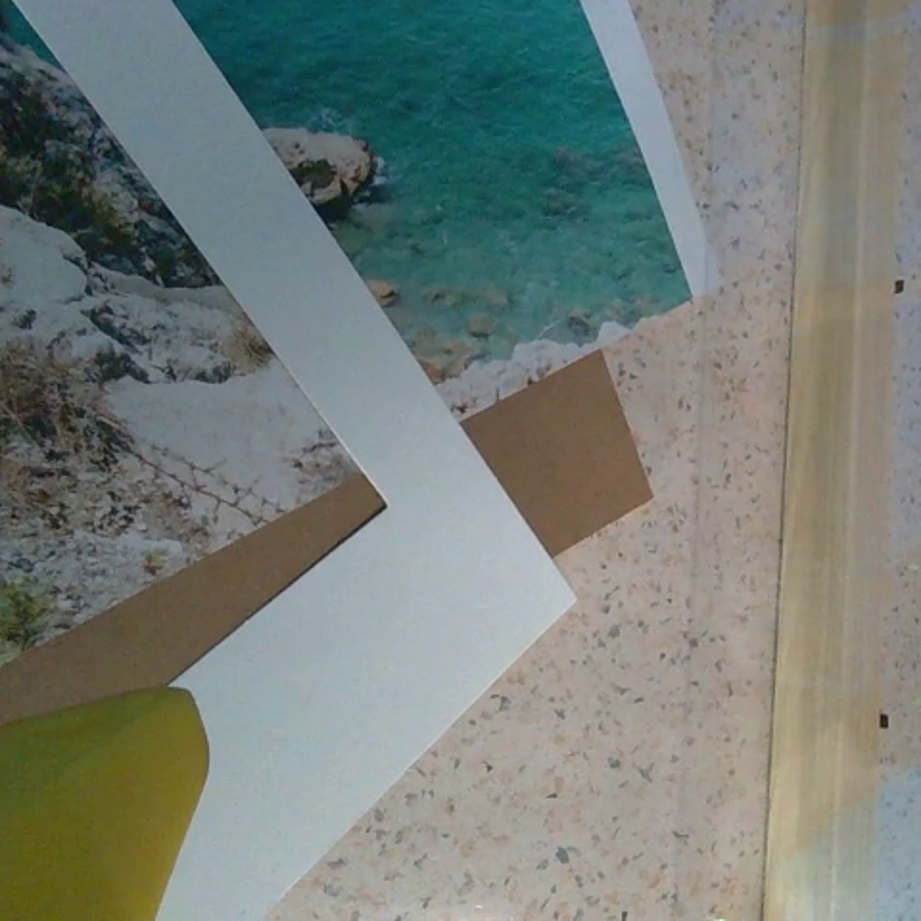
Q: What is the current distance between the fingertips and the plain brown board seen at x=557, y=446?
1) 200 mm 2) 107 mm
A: 2)
